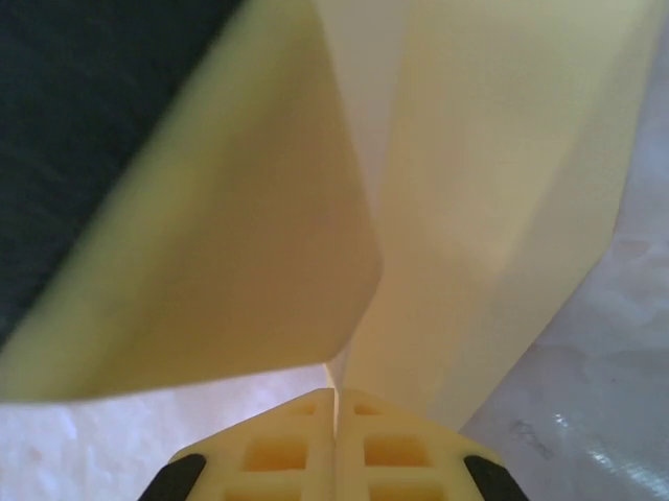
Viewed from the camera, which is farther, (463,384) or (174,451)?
(174,451)

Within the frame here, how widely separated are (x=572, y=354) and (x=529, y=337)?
0.044ft

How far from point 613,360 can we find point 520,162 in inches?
3.00

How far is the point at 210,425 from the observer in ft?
0.540

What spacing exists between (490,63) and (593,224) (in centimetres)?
8.1

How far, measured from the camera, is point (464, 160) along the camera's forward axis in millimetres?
167

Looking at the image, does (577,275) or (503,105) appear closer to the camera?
(577,275)

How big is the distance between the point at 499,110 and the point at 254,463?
15.6 cm

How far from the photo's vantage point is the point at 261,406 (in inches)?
6.28

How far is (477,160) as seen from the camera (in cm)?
16.5

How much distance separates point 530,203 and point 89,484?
216mm

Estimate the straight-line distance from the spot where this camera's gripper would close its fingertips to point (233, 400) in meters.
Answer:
0.085

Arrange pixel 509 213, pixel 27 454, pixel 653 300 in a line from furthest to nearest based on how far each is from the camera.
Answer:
pixel 27 454 → pixel 509 213 → pixel 653 300

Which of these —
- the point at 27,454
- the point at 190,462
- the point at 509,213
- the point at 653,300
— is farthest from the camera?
the point at 27,454

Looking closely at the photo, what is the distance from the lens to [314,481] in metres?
0.056

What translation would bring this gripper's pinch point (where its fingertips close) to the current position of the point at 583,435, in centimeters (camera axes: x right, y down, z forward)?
(7.5, 1.9, 2.9)

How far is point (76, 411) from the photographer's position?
0.623 ft

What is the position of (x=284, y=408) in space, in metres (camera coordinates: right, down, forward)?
(-0.010, 0.030, 0.080)

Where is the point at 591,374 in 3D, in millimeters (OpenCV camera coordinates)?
(80, 37, 126)

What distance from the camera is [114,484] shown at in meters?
0.172

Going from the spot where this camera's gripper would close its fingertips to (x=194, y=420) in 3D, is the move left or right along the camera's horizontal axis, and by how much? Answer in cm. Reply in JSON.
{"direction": "left", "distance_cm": 5.8}

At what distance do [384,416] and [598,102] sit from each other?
14.3 centimetres

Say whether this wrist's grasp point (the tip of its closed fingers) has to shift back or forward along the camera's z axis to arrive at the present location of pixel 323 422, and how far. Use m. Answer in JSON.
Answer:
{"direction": "back", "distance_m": 0.020}

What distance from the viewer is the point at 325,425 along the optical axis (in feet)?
0.238

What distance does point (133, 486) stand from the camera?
16.9cm

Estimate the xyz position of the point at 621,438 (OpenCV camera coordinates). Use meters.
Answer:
(0.084, 0.054, 0.119)

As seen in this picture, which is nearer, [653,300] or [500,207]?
[653,300]
